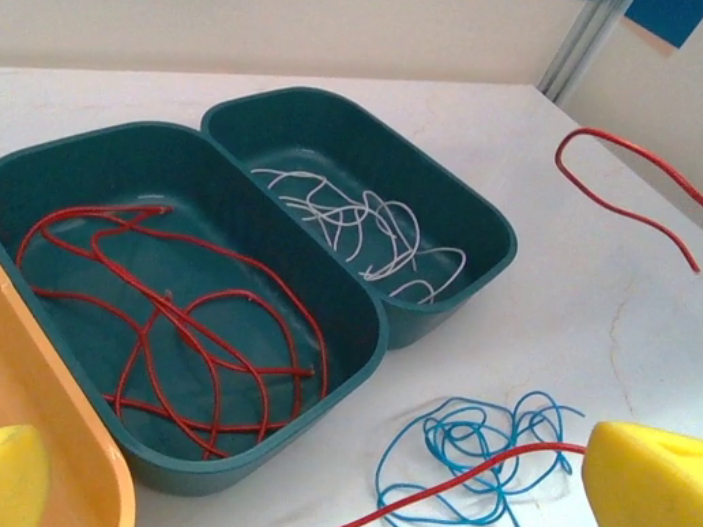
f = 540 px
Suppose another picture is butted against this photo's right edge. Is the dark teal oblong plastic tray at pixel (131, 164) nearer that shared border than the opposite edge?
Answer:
no
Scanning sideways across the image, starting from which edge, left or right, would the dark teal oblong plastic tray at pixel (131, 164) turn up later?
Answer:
right
